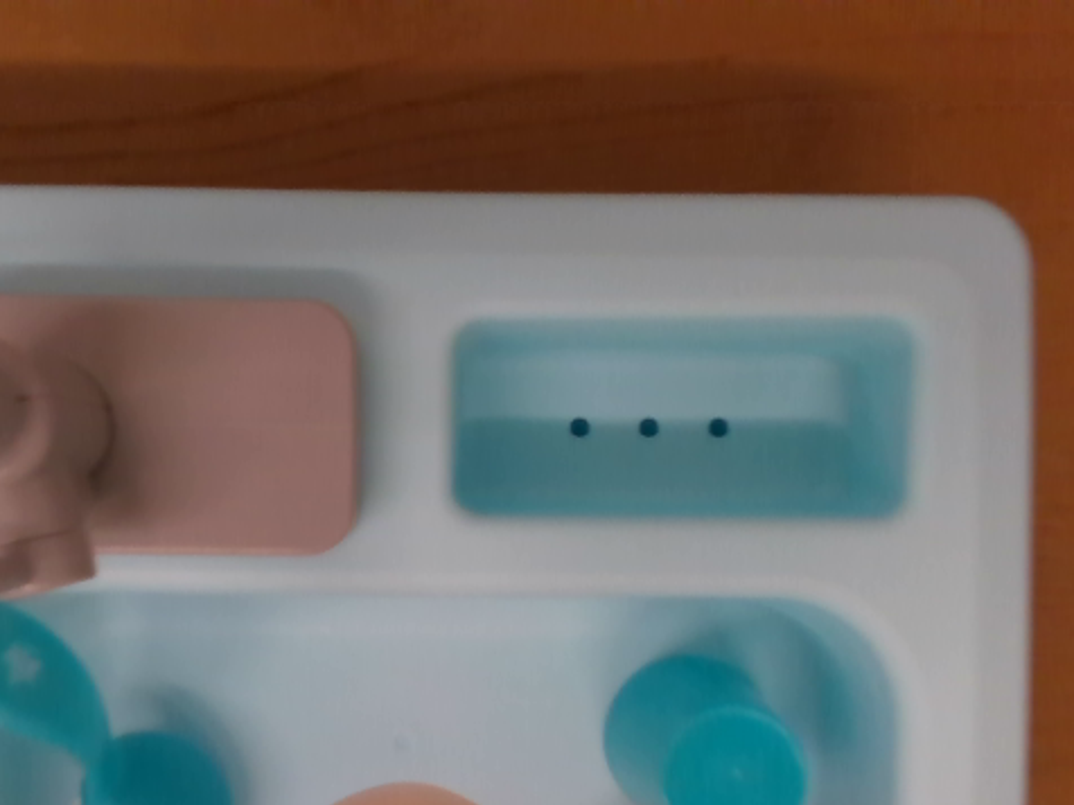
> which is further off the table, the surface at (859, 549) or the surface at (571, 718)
surface at (859, 549)
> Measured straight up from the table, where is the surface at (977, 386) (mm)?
99
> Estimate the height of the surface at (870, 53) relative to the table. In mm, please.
0
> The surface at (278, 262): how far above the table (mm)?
102
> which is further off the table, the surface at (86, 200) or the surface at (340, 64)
surface at (86, 200)
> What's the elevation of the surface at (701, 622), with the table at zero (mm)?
43
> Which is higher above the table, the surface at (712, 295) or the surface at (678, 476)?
surface at (712, 295)
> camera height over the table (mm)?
381
